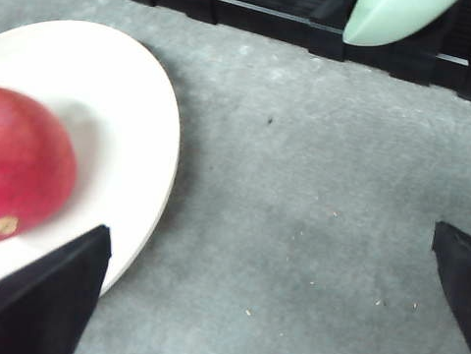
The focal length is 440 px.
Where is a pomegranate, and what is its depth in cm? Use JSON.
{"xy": [13, 157], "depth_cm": 20.7}
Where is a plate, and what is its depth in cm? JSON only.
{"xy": [84, 69], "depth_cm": 29.4}
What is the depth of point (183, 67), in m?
0.291
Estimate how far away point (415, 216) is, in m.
0.220
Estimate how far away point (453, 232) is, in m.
0.113
